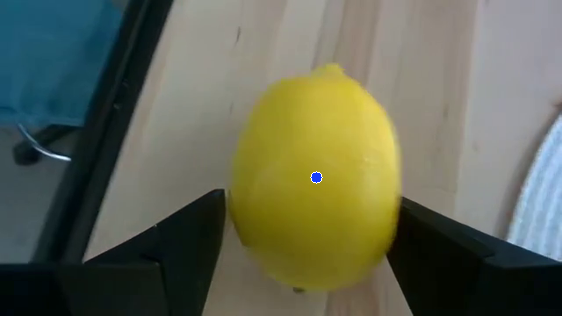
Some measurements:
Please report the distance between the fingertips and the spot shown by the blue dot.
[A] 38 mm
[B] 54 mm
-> [A] 38 mm
